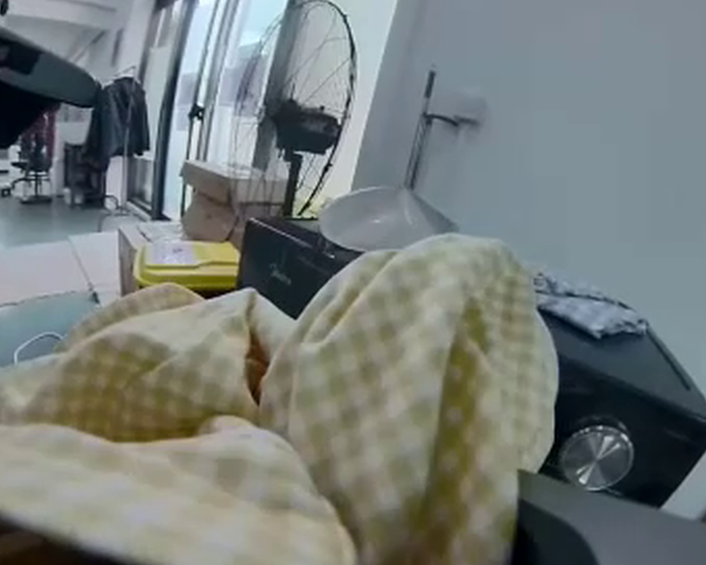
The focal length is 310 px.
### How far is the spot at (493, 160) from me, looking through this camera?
The camera is 0.888 m from the spot at (493, 160).

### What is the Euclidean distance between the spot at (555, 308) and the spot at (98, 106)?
That's roughly 3.650 m.

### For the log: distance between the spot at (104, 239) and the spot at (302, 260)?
roughly 2.917 m

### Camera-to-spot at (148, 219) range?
The depth is 2.969 m.

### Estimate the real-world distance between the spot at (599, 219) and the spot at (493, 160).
0.354 m or so.

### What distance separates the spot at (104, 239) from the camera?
I'd estimate 2.342 m.

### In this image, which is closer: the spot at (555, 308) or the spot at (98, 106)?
The spot at (555, 308) is nearer the lens.

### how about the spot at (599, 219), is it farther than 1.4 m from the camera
No

